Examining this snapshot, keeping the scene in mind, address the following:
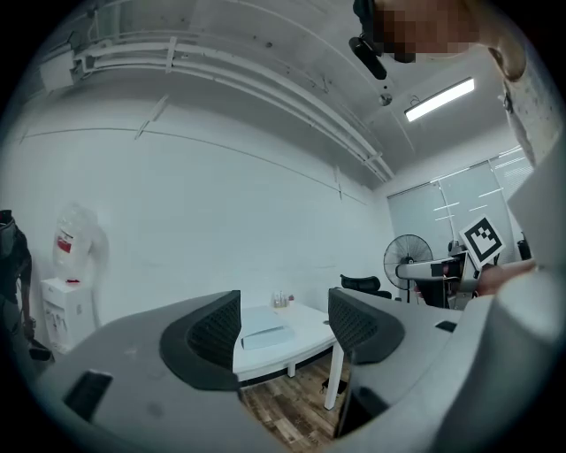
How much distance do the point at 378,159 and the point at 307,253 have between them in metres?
2.016

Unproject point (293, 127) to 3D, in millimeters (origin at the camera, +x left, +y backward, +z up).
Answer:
(-119, -1737, 1451)

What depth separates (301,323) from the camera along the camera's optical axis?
0.678m

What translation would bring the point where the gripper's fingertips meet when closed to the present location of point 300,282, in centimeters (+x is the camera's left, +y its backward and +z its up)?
(-13.3, -107.9, -49.2)

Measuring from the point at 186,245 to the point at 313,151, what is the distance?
1.952 m

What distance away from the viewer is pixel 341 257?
157.2 centimetres

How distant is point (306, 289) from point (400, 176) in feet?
9.428

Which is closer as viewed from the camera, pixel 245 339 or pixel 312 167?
pixel 245 339

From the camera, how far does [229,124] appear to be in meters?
1.184

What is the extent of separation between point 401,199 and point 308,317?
2.769 m

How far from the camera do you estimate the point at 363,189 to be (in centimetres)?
243.8

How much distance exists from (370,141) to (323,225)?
82.74 inches

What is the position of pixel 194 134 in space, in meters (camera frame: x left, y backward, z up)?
(0.843, -0.954, 0.833)

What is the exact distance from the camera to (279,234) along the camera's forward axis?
1.197 metres

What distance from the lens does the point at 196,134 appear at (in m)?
0.968

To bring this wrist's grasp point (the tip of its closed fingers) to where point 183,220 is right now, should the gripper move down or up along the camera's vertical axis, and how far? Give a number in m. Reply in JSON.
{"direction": "up", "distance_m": 0.082}

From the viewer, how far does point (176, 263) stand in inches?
28.78

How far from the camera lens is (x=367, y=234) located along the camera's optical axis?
2.077 m

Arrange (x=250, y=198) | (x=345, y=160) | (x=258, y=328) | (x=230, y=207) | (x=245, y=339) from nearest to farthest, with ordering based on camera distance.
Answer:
(x=245, y=339) < (x=258, y=328) < (x=230, y=207) < (x=250, y=198) < (x=345, y=160)

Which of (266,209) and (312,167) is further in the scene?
(312,167)

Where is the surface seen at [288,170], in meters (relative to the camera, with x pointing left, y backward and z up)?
(-0.040, -1.451, 0.619)

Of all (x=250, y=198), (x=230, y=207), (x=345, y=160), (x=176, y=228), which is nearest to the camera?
(x=176, y=228)

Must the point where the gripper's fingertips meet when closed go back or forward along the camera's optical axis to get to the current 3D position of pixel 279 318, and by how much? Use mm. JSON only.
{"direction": "forward", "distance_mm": 481}

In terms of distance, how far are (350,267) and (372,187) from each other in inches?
81.78

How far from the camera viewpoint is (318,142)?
198.5cm

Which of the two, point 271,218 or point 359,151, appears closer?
point 271,218

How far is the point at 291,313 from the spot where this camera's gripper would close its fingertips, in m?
0.929
